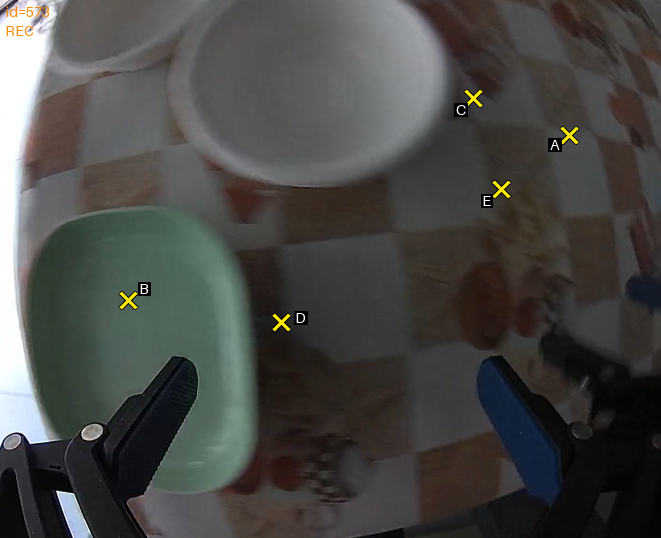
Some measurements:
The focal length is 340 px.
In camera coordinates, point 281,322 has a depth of 16.9 cm.
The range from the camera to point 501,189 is 17.9 cm.
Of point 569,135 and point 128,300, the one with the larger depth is point 569,135.
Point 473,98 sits 17.8 cm from the camera.
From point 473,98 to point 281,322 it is 17.6 cm.
